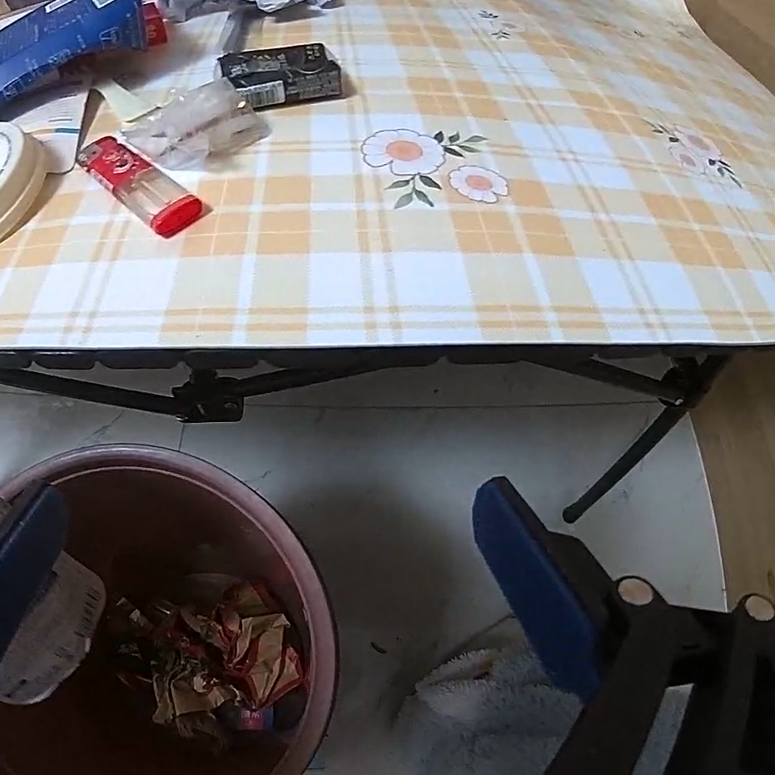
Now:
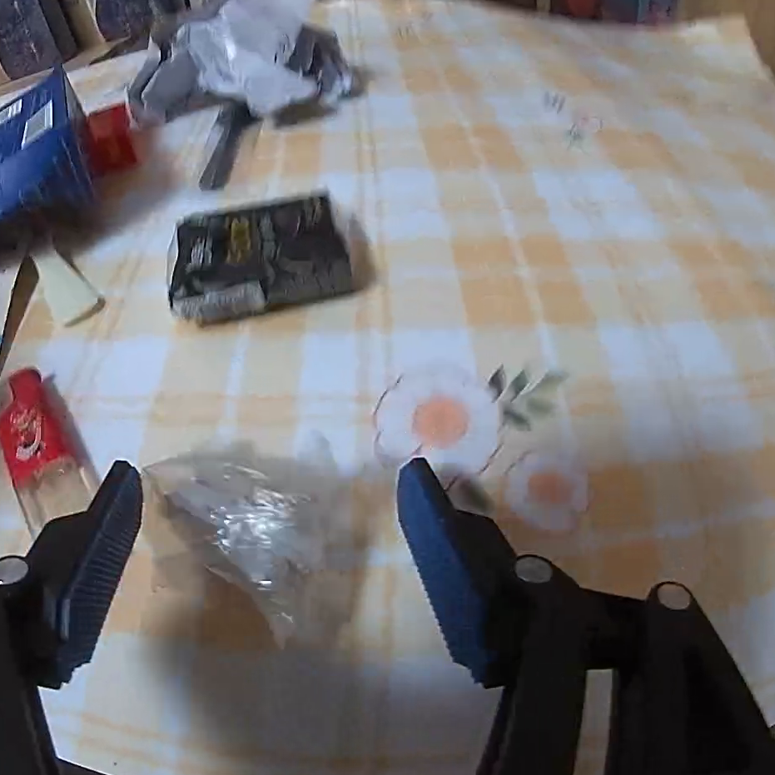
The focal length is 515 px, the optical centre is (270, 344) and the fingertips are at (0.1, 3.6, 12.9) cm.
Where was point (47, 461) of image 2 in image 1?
[141, 169]
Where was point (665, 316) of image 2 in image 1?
[561, 122]
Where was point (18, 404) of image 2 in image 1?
[108, 150]
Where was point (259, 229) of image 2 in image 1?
[278, 59]
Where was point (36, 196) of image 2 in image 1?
[111, 38]
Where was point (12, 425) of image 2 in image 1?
[105, 161]
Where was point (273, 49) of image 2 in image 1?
out of view
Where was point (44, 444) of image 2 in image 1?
[137, 162]
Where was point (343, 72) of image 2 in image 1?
out of view
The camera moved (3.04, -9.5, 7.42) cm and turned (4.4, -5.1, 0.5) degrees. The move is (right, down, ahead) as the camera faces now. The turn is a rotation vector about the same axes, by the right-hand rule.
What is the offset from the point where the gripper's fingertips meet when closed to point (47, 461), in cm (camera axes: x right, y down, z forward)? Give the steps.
In image 1: (141, 169)
Lens distortion: too large to triangulate
Estimated depth ≈ 14.7 cm
Right of the camera ≈ -7.0 cm
Down from the camera ≈ 3.7 cm
Offset = (right, down, depth) - fingertips = (-7.0, 3.7, 14.7) - (0.1, 3.6, 12.9) = (-7.1, 0.1, 1.8) cm
If I closed now, would that point be between the fingertips? no
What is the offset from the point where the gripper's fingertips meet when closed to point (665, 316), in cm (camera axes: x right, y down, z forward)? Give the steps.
In image 1: (561, 122)
Lens distortion: too large to triangulate
Estimated depth ≈ 15.0 cm
Right of the camera ≈ 14.7 cm
Down from the camera ≈ -1.0 cm
Offset = (right, down, depth) - fingertips = (14.7, -1.0, 15.0) - (0.1, 3.6, 12.9) = (14.6, -4.6, 2.1) cm
If I closed now, would that point be between the fingertips? no
